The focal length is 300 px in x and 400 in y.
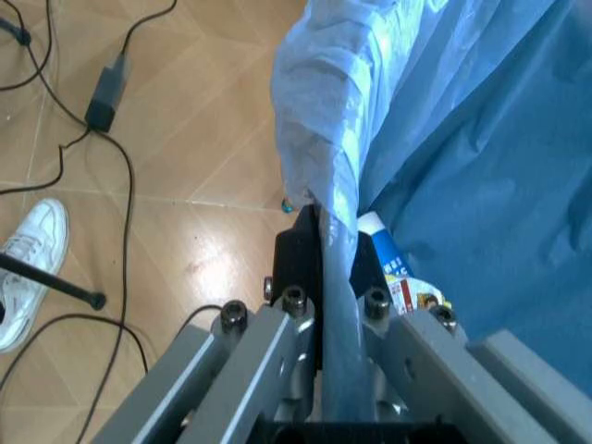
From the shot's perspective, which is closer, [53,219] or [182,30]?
[53,219]

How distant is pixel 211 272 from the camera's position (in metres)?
0.806

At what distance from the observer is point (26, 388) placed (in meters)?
0.691

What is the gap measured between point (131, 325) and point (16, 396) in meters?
0.262

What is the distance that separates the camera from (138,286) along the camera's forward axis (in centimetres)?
76.9

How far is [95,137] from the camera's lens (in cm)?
81.0

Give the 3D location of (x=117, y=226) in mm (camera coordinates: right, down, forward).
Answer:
(-467, 9, 783)

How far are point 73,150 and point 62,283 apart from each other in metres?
0.326

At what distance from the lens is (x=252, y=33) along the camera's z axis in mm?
944

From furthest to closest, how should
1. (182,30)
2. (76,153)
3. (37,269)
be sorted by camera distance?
(182,30) → (76,153) → (37,269)

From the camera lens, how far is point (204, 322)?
30.71 inches

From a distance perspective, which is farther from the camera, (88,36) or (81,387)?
(88,36)

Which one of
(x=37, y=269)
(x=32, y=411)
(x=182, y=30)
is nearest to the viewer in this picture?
(x=37, y=269)

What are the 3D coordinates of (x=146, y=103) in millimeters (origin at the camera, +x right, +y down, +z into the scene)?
(-422, -254, 850)

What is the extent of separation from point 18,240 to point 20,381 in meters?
0.246

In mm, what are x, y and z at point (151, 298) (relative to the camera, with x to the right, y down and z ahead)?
(-370, 149, 769)

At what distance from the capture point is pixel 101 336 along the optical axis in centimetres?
73.5

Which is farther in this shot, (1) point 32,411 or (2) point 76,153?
(2) point 76,153

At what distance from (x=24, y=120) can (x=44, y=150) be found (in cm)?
8.1

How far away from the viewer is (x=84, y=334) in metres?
0.729

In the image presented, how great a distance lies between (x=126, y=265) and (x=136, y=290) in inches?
2.21

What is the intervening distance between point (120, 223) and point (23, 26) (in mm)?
499

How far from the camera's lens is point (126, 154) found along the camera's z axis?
81.6 centimetres
